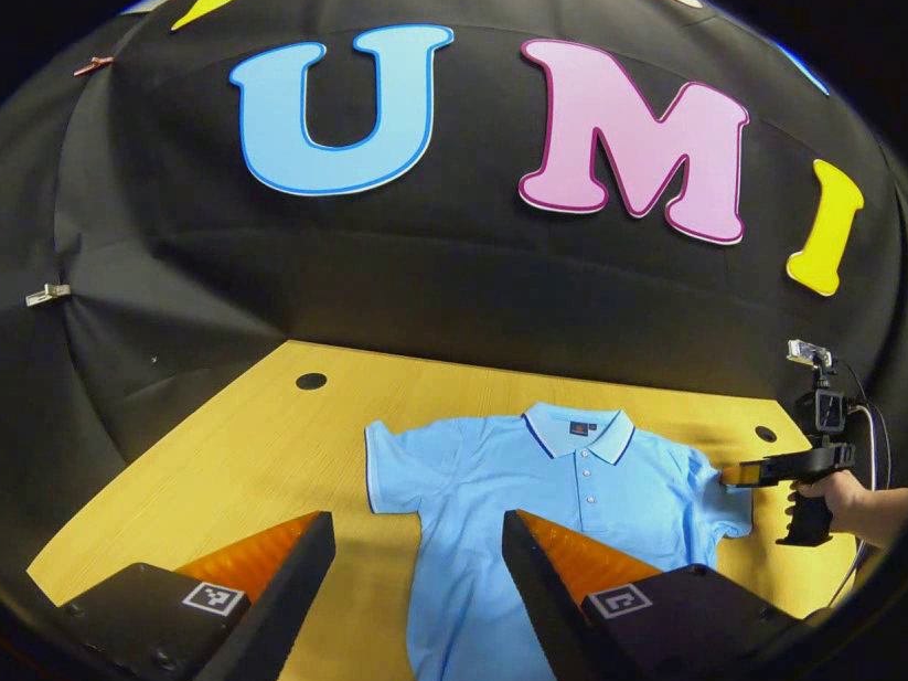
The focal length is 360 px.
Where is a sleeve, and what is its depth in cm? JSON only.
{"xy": [410, 458], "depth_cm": 42.1}
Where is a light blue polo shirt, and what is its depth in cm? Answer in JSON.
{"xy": [563, 464], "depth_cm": 42.5}
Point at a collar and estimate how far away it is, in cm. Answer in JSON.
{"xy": [607, 447], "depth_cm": 44.1}
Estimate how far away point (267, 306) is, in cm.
59.4
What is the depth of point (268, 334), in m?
0.65
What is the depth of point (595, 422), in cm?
50.6
